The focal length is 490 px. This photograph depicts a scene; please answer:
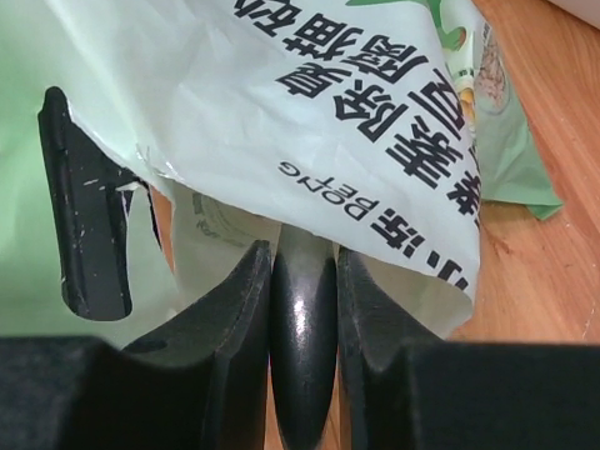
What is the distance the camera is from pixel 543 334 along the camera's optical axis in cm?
28.7

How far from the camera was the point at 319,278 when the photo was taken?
126mm

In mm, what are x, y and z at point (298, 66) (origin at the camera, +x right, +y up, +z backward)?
(-1, 61, -185)

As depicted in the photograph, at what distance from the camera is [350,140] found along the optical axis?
0.164 m

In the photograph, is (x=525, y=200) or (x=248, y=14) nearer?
(x=248, y=14)

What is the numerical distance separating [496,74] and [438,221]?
153 millimetres

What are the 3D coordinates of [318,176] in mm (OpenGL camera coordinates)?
(6, 15, -153)

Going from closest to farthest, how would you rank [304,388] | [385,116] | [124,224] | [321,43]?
[304,388]
[385,116]
[321,43]
[124,224]

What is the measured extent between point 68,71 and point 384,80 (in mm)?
108

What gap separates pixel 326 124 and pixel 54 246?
20.7cm

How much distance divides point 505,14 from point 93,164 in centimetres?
33.6

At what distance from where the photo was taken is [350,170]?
0.516 ft

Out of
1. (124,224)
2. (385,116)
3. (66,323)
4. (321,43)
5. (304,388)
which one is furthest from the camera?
(124,224)

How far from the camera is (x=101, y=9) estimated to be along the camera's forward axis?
0.151 meters

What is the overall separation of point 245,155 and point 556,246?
0.242 m

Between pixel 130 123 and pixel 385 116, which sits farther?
pixel 385 116

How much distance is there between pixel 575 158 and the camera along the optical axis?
1.082ft

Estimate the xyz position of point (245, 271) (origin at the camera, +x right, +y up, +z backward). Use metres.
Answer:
(-0.012, -0.011, -0.114)

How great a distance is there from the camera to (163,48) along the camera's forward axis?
0.159m

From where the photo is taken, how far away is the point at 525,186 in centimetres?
29.8

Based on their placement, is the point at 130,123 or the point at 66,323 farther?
the point at 66,323

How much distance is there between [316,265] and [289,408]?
0.036m

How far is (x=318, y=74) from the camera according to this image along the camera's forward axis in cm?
18.2
